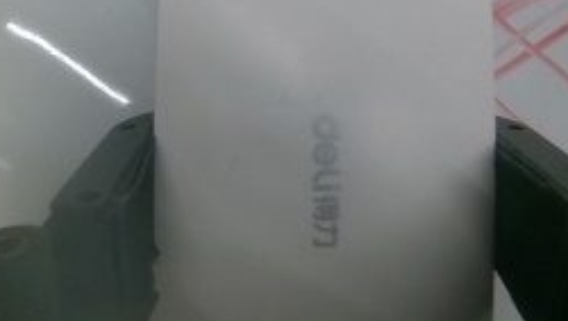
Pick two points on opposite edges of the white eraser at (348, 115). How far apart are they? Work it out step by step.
Real span: about 5.7 cm
Edge pixels: (156, 113), (492, 118)
Span in pixels = sqrt((492 - 156)^2 + (118 - 113)^2) = 336 px
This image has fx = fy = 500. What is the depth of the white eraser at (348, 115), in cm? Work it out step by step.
Distance = focal length * real span / span in pixels = 500 * 5.7 / 336 = 8.5 cm
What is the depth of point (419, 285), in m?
0.083
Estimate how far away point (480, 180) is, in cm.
8.4
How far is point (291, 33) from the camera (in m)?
0.083
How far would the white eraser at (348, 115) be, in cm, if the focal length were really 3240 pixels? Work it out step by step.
Distance = focal length * real span / span in pixels = 3240 * 5.7 / 336 = 55.0 cm
